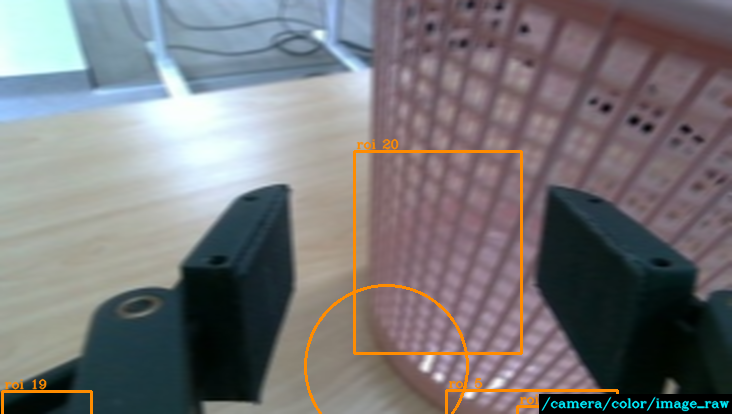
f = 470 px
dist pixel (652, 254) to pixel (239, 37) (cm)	231
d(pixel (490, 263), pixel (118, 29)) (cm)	228
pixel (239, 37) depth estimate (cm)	217
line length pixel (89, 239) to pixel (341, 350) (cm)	21
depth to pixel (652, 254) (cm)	8
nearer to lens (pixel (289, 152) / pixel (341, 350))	pixel (341, 350)
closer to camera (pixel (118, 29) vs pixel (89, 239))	pixel (89, 239)
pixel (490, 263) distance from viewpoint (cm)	19
